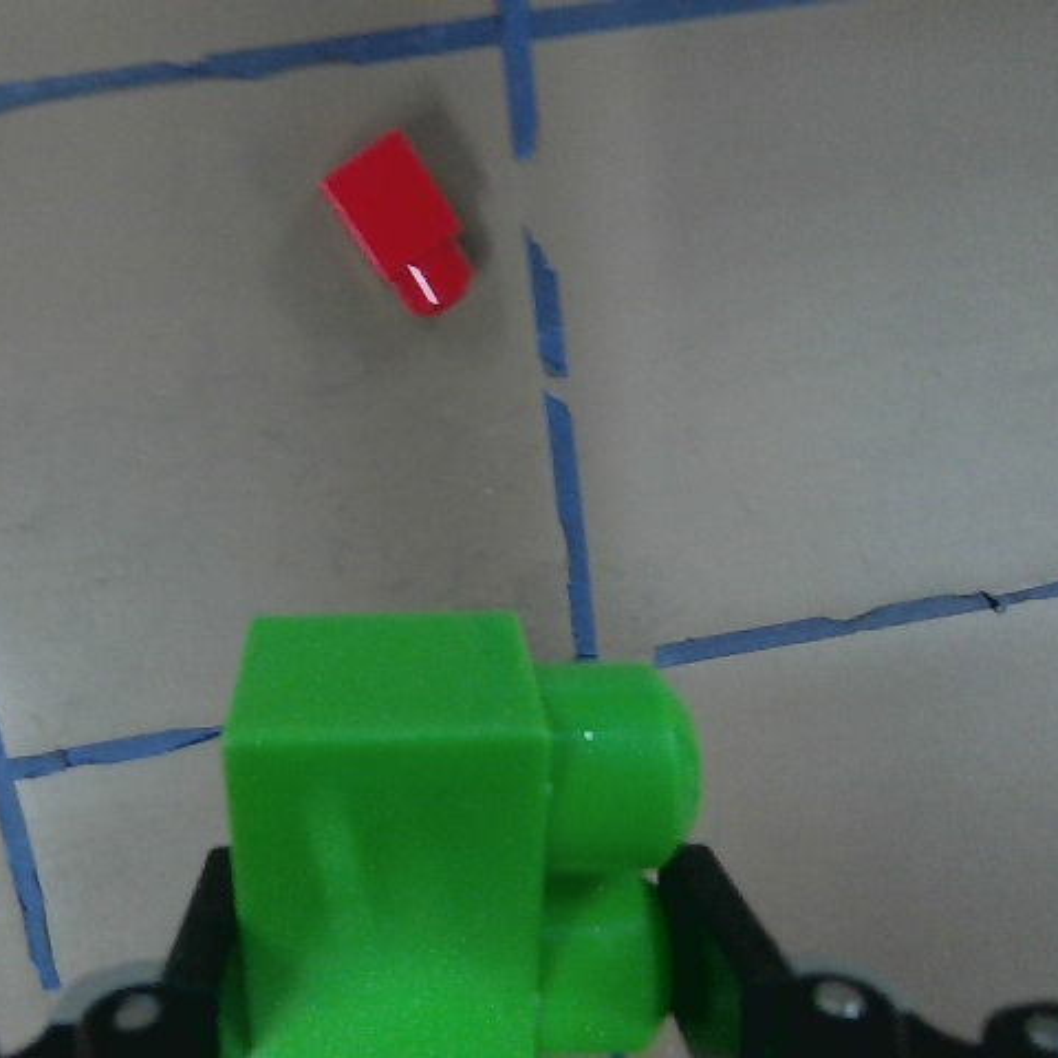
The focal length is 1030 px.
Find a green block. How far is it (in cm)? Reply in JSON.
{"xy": [452, 816], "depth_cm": 11.8}
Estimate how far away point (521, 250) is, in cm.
36.9
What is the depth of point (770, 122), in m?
0.366
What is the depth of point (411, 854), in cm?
11.9
